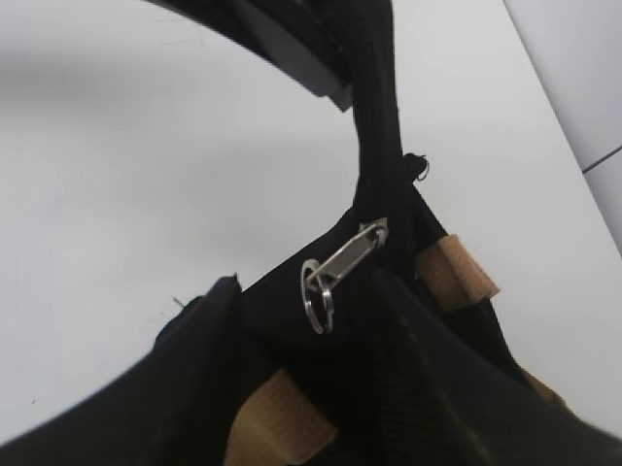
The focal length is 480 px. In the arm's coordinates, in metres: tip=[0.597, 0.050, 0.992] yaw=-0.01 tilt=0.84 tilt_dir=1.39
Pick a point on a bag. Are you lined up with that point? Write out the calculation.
Bag: pixel (312, 395)
Where the gripper would land if lowered straight down: (284, 337)
Gap right in the picture ~ 0.009 m
Gap up in the picture ~ -0.018 m
Picture right, in the arm's axes = (cos(yaw), sin(yaw)) = (cos(-0.01), sin(-0.01)) = (1.000, -0.010)
Picture up, in the arm's axes = (-sin(yaw), cos(yaw)) = (0.010, 1.000)
Move = gap right * picture right + gap up * picture up = 0.009 * (1.000, -0.010) + (-0.018) * (0.010, 1.000) = (0.009, -0.018) m
New position = tip + move = (0.597, 0.050) + (0.009, -0.018) = (0.606, 0.032) m
Distance to move = sqrt(0.009**2 + (-0.018)**2) = 0.02012 m
Lined up (within 0.02 m)? 0.02012 >= 0.02, so no
